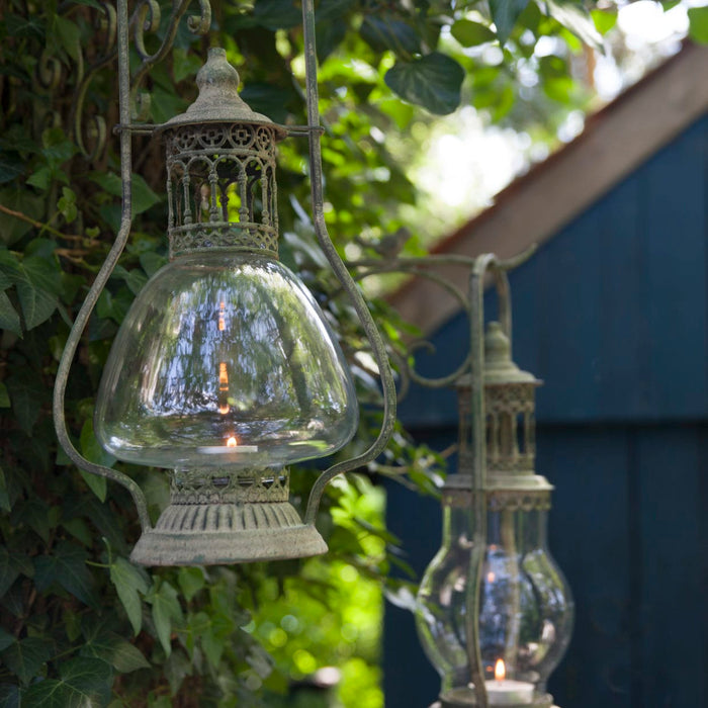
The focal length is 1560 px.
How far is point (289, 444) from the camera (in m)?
1.064
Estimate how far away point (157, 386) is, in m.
1.043
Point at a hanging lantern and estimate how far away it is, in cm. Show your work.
Location: (224, 348)
Edges: (219, 49), (232, 554)
Apparent size = √((232 − 219)² + (554 − 49)²) = 505 px
True size ≈ 34.6 cm
Distance = focal length × true size ÷ apparent size = 1560 × 34.6 ÷ 505 = 106.9 cm
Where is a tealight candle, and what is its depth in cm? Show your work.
Location: (228, 449)
Edges: (197, 449), (257, 448)
Apparent size = √((257 − 197)² + (449 − 448)²) = 60 px
True size ≈ 4.0 cm
Distance = focal length × true size ÷ apparent size = 1560 × 4.0 ÷ 60 = 104.0 cm
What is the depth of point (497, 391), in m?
1.552
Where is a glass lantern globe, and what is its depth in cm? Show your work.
Location: (224, 369)
Edges: (104, 375), (345, 363)
Apparent size = √((345 − 104)² + (375 − 363)²) = 241 px
True size ≈ 16.3 cm
Distance = focal length × true size ÷ apparent size = 1560 × 16.3 ÷ 241 = 105.5 cm
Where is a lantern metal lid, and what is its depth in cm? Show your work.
Location: (502, 429)
Edges: (494, 322), (510, 506)
Apparent size = √((510 − 494)² + (506 − 322)²) = 185 px
True size ≈ 18.4 cm
Distance = focal length × true size ÷ apparent size = 1560 × 18.4 ÷ 185 = 155.2 cm
